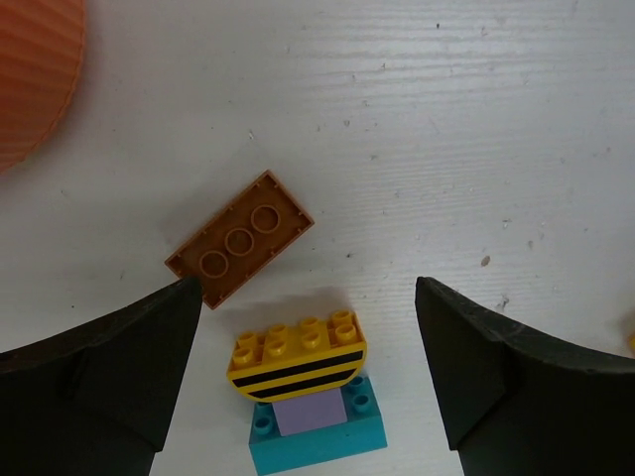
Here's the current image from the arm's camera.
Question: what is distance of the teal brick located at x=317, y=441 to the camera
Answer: About 18.0 cm from the camera.

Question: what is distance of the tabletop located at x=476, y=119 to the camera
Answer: Approximately 18.0 cm.

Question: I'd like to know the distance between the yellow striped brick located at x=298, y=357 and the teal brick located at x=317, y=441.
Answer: Somewhere around 4.5 cm.

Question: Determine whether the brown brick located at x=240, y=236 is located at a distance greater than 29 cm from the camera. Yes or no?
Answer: No

